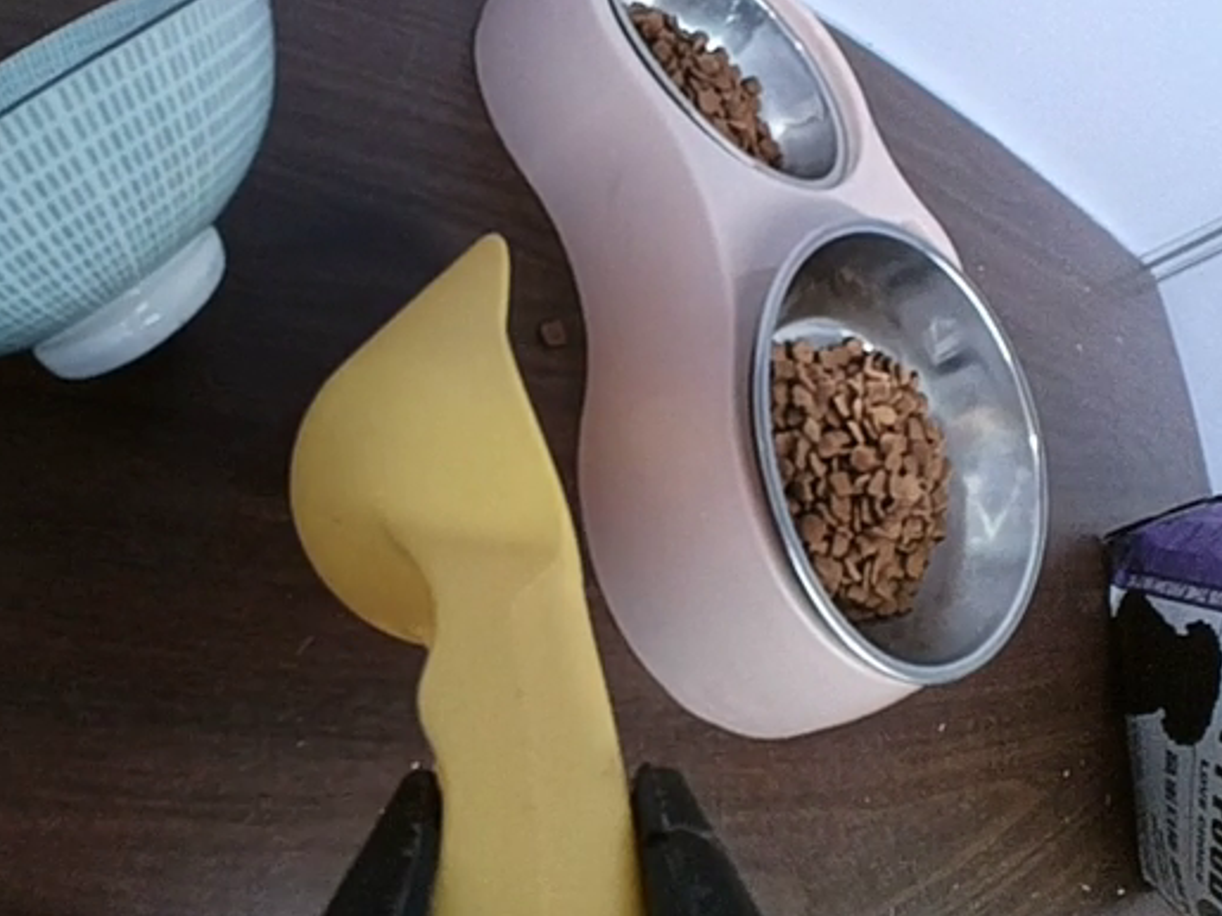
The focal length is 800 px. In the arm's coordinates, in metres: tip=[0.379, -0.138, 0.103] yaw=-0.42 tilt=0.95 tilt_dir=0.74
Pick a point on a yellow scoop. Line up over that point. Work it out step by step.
Yellow scoop: at (433, 523)
Where the gripper would land: (539, 809)
Offset right in the picture ≈ -0.011 m
Offset up in the picture ≈ 0.040 m
Picture right, in the arm's axes = (cos(yaw), sin(yaw)) = (cos(-0.42), sin(-0.42)) = (0.913, -0.408)
Picture up, in the arm's axes = (-sin(yaw), cos(yaw)) = (0.408, 0.913)
Move = offset right * picture right + offset up * picture up = -0.011 * (0.913, -0.408) + 0.040 * (0.408, 0.913) = (0.006, 0.041) m
Target = tip + move = (0.379, -0.138) + (0.006, 0.041) = (0.385, -0.097) m
Length of the move = sqrt(0.006^2 + 0.041^2) = 0.041 m
Lined up already (within 0.02 m)? 0.041 >= 0.02, so no
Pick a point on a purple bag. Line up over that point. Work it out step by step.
Purple bag: at (1192, 565)
Where the gripper would land: (539, 809)
Offset right in the picture ≈ 0.406 m
Offset up in the picture ≈ 0.057 m
Picture right, in the arm's axes = (cos(yaw), sin(yaw)) = (cos(-0.42), sin(-0.42)) = (0.913, -0.408)
Picture up, in the arm's axes = (-sin(yaw), cos(yaw)) = (0.408, 0.913)
Move = offset right * picture right + offset up * picture up = 0.406 * (0.913, -0.408) + 0.057 * (0.408, 0.913) = (0.394, -0.114) m
Target = tip + move = (0.379, -0.138) + (0.394, -0.114) = (0.773, -0.252) m
Length of the move = sqrt(0.394^2 + (-0.114)^2) = 0.410 m
Lined up already (within 0.02 m)? 0.410 >= 0.02, so no
